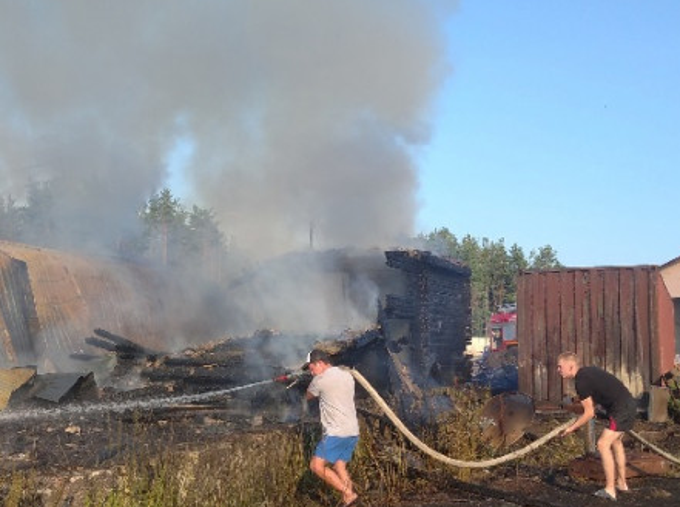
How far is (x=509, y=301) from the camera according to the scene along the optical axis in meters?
52.7

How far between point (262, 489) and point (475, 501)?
1.96 meters

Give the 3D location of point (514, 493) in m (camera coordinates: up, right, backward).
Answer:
(-2.26, 1.63, -7.97)

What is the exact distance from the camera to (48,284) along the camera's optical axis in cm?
1474

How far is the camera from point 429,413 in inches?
402

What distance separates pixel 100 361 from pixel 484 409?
22.8ft

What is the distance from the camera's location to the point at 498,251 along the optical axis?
5319cm

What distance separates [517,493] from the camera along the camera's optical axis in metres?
8.01

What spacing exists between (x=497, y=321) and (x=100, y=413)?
2303 cm

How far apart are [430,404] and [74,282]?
25.9 ft

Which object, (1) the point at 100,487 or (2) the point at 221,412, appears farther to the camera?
(2) the point at 221,412

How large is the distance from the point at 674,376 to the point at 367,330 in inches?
198

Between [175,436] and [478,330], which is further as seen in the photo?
[478,330]

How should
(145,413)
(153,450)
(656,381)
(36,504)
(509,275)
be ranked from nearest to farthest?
(36,504)
(153,450)
(145,413)
(656,381)
(509,275)

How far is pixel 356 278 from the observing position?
1870 cm

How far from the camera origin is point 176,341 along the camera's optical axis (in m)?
17.3

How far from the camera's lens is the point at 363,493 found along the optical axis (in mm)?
7677

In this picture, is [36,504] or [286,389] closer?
[36,504]

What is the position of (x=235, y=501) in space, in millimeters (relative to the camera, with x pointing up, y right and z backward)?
(-1944, -821, -6548)

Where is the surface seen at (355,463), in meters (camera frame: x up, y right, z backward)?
(-2.02, 0.15, -8.13)

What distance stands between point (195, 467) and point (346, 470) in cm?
138

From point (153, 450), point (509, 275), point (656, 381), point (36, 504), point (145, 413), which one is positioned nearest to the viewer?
point (36, 504)

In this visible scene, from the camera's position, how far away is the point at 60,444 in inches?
334
